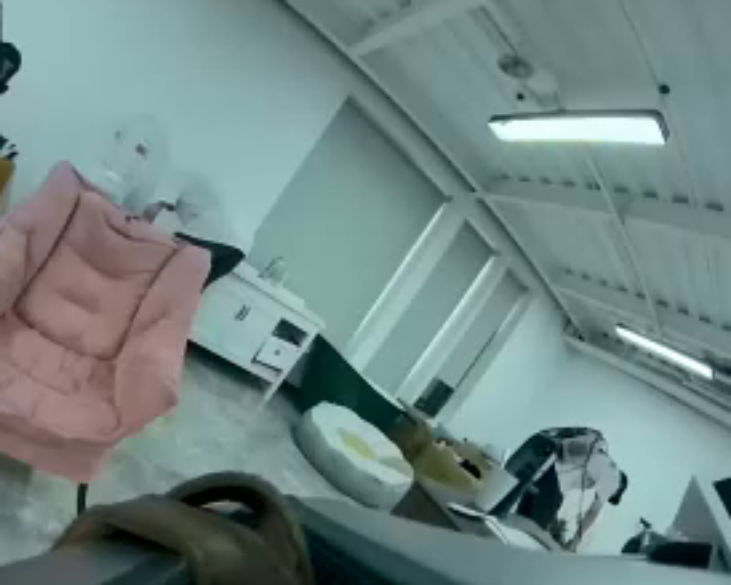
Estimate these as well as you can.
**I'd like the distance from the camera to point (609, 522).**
About 3815 mm

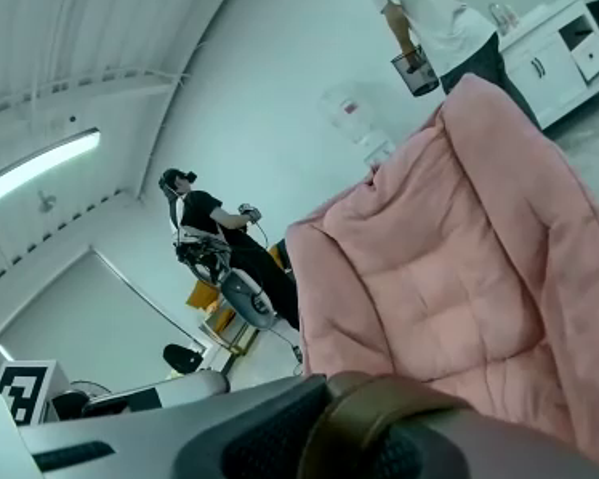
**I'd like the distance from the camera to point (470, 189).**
About 408 mm

